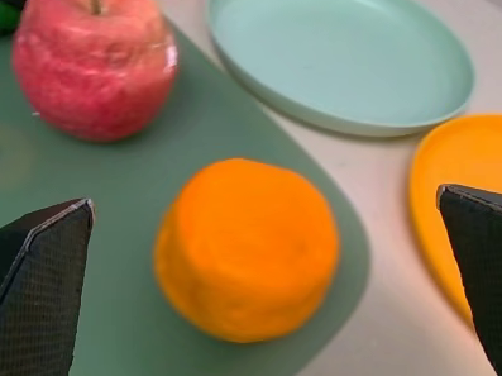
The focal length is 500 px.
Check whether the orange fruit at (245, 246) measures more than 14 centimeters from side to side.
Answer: No
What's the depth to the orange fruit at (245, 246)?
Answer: 17.6 centimeters
